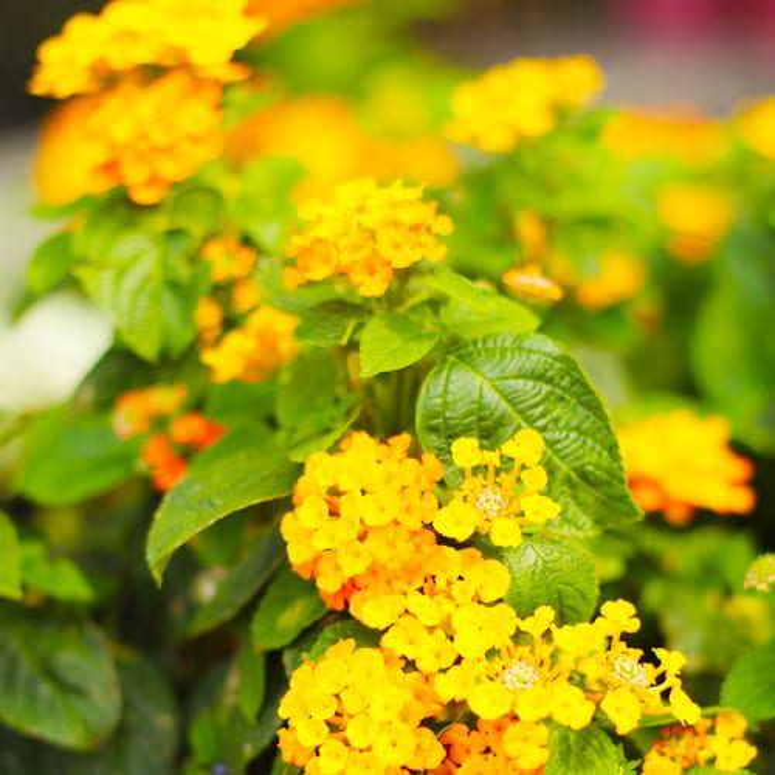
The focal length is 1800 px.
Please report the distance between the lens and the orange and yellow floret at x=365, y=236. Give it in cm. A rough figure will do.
Roughly 35 cm
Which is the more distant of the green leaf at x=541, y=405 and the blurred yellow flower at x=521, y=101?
The blurred yellow flower
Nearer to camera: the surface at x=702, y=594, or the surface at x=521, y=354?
The surface at x=521, y=354
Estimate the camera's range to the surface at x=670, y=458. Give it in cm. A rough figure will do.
Roughly 42 cm
